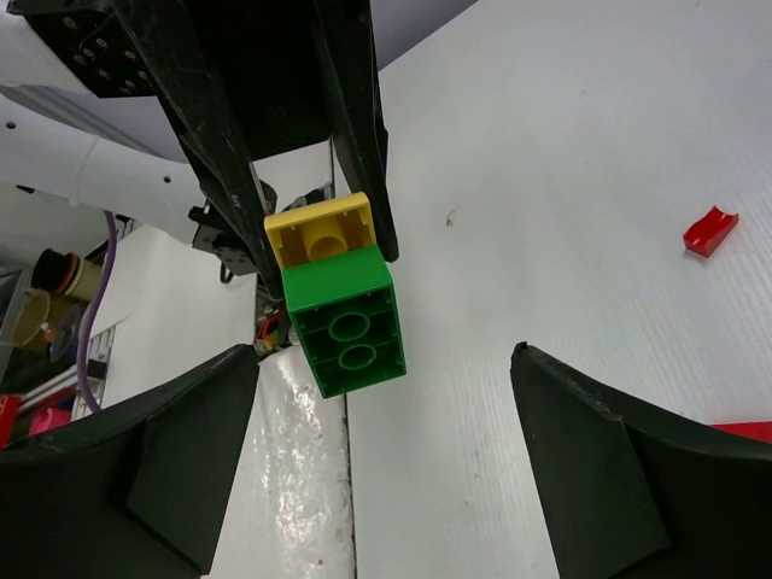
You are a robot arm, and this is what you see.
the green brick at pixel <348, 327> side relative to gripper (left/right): left
